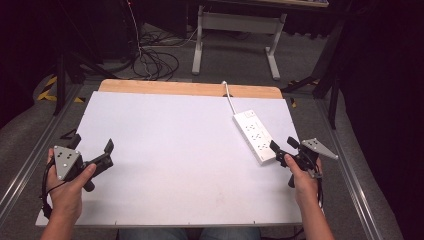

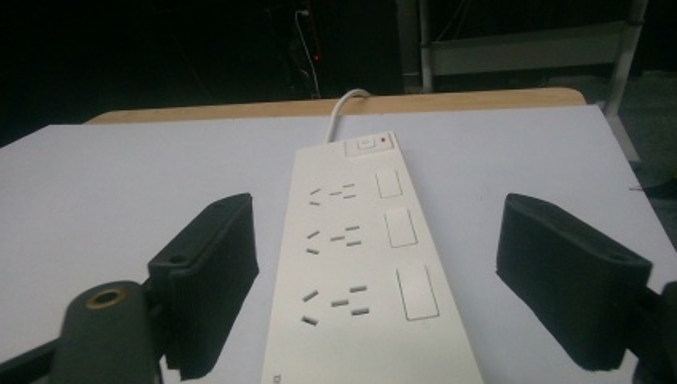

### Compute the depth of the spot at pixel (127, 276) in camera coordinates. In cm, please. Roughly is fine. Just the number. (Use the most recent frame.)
24

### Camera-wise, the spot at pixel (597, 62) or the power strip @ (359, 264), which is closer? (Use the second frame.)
power strip @ (359, 264)

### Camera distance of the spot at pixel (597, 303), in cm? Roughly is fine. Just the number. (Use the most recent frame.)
7

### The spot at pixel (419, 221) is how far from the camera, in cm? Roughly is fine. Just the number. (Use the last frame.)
19

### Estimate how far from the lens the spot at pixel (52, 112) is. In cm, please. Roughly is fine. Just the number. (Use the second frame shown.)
87

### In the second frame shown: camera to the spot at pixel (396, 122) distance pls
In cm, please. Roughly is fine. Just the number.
35

